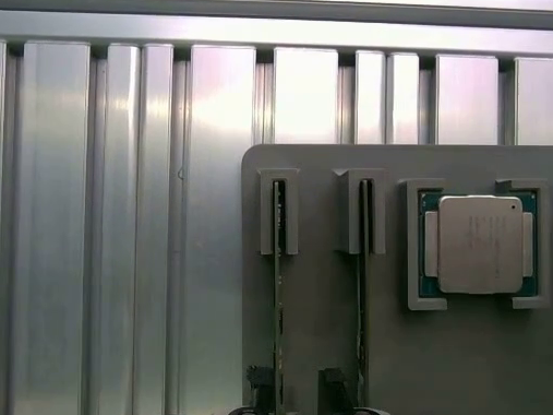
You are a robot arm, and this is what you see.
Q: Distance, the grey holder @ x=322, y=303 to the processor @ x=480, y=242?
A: About 3 in apart.
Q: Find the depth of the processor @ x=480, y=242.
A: Maybe 7 in.
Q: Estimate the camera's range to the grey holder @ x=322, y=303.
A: It's 8 in away.
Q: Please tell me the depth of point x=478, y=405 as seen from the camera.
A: Somewhere near 8 in.
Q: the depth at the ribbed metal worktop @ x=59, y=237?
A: The depth is 8 in.
